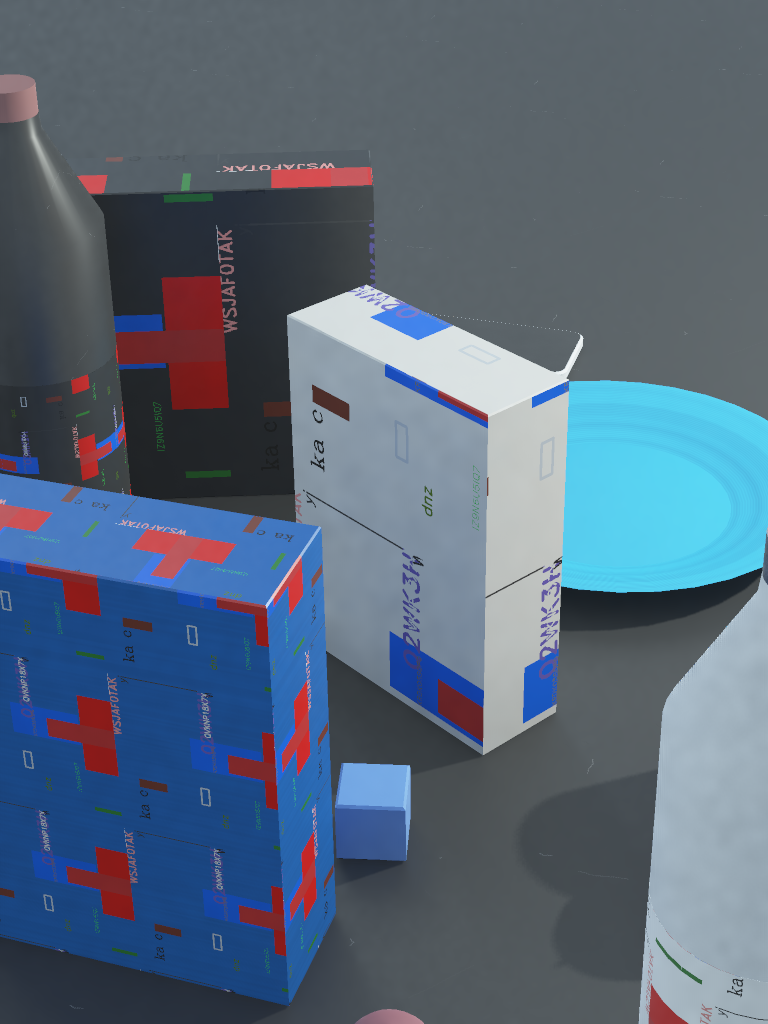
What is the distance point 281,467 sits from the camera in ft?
4.079

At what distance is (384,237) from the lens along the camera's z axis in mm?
1606

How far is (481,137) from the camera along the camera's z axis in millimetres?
1801

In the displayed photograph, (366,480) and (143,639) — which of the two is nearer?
(143,639)

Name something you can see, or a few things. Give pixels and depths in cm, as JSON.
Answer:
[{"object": "box", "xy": [222, 302], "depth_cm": 118.1}]

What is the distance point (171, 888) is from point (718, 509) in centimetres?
50.7

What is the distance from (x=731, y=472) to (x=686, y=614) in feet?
0.521

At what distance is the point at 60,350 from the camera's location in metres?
1.049

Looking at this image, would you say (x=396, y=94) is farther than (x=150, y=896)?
Yes

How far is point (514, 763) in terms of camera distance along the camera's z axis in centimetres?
101.7

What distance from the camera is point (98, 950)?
2.932ft

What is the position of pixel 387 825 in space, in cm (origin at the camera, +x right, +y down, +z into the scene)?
(0.2, 15.3, 94.1)

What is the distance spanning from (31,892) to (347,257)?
45.5 centimetres

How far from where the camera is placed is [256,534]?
802 mm

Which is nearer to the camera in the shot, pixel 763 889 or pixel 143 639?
pixel 763 889

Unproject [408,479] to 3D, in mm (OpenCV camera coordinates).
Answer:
(12, -17, 982)

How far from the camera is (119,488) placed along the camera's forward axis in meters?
1.121

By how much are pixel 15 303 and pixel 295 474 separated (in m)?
0.176
